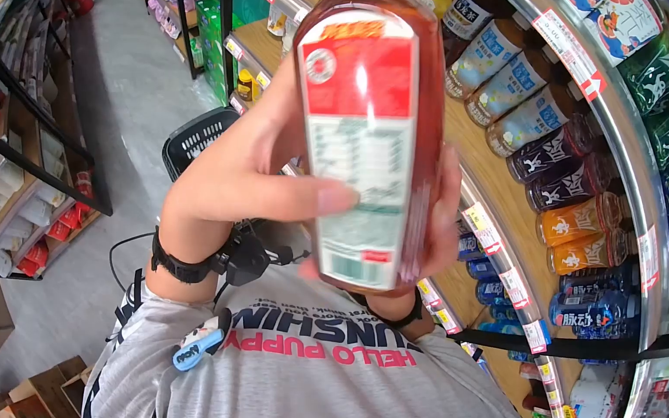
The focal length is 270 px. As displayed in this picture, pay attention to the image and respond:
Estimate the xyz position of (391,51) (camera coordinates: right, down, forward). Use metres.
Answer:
(0.019, -0.051, 0.075)

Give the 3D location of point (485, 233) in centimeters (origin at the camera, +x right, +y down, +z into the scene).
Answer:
(25.3, 4.0, 39.4)

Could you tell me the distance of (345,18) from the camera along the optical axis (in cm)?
7.4

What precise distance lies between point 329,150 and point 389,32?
4.9cm

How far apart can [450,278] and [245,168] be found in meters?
0.70

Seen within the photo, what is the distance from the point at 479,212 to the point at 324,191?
37.6cm

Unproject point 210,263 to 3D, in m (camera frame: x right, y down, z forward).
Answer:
(-0.107, 0.047, 0.210)

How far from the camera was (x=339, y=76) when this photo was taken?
0.09m

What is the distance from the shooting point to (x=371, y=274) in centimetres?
12.1

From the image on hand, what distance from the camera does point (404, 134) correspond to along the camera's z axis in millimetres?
88

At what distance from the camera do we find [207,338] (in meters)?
0.14

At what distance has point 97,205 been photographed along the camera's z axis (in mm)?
1051

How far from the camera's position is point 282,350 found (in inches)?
6.91

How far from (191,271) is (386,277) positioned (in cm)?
16.4

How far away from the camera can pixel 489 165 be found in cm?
40.9

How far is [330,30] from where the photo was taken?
7.8 centimetres
